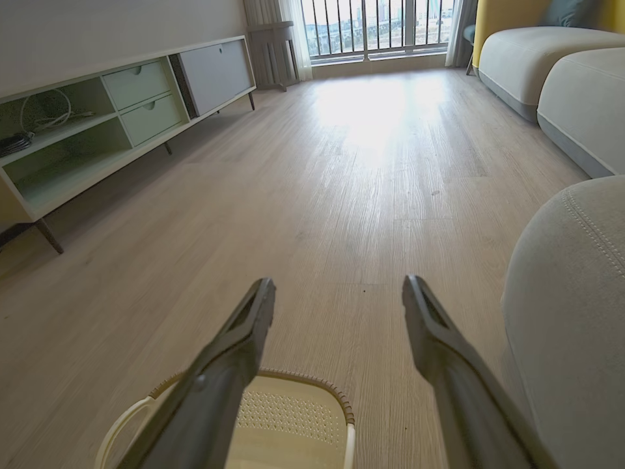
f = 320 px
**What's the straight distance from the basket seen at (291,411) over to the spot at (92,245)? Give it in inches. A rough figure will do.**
43 in

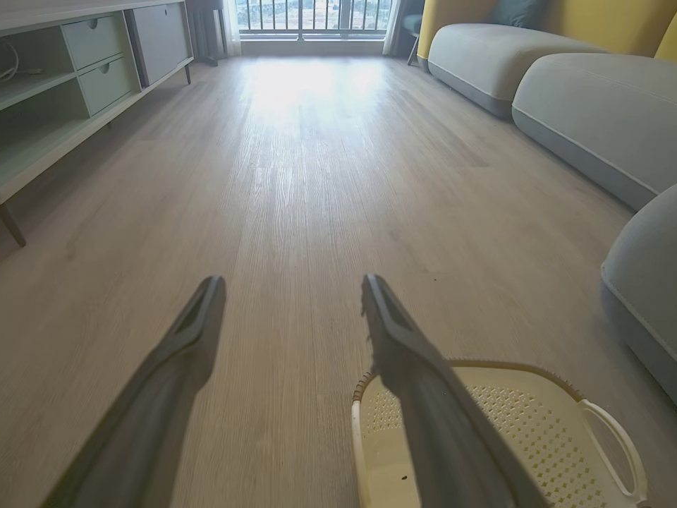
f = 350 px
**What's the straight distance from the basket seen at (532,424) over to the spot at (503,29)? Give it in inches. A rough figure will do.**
92 in

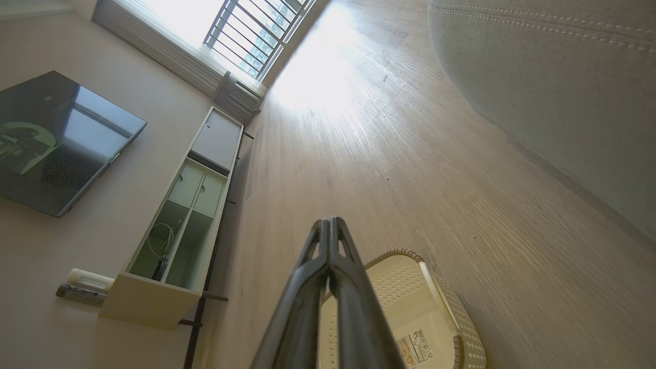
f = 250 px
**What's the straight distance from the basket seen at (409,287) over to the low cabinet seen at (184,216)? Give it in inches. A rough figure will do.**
59 in

